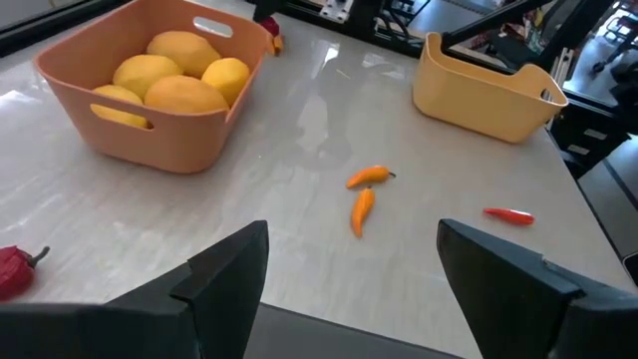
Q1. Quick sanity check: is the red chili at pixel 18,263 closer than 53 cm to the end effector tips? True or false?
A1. true

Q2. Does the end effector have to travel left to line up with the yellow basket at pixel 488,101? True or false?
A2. false

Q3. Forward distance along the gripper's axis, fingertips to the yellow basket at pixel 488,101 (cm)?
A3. 34.6 cm

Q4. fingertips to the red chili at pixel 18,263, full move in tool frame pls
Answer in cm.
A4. left: 19.5 cm, down: 5.7 cm, forward: 6.9 cm

